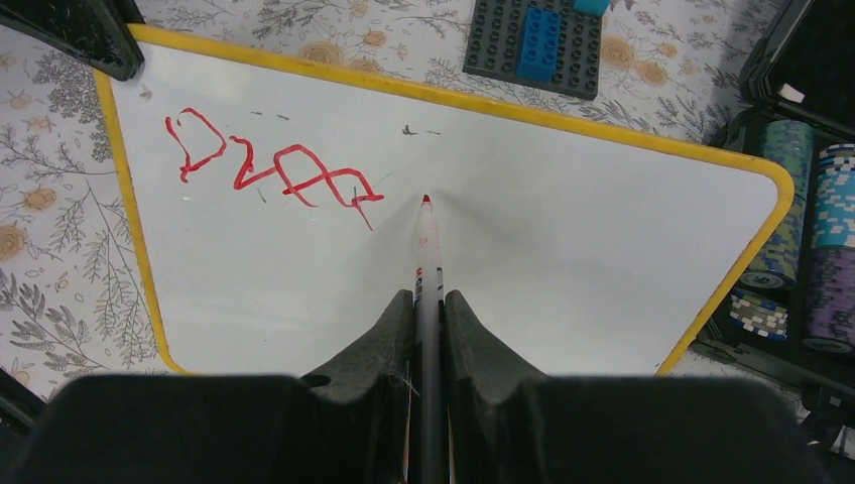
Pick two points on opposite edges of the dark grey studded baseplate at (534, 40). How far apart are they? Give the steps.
Real size ≈ 12.4 cm
Opposite edges: (470, 27), (598, 53)
Size in the image = √((598 − 470)² + (53 − 27)²) = 131 px
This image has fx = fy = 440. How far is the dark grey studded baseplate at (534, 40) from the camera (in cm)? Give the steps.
Distance from the camera = focal length × real size / size in the image = 440 × 12.4 / 131 = 41.6 cm
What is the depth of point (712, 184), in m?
0.186
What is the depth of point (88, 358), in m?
0.302
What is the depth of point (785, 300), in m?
0.312
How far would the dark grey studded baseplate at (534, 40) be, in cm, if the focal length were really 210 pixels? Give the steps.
Distance from the camera = focal length × real size / size in the image = 210 × 12.4 / 131 = 19.9 cm
